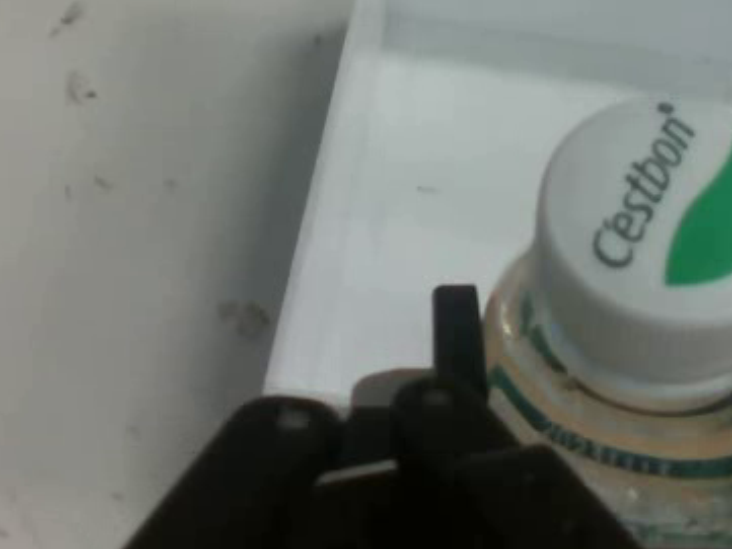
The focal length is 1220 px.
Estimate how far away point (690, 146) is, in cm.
15.3
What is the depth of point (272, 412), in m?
0.134
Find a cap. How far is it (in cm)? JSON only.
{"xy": [676, 229], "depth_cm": 14.5}
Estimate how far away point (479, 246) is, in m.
0.467
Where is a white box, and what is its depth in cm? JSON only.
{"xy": [505, 23], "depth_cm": 51.0}
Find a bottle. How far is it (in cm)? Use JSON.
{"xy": [645, 343], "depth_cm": 14.1}
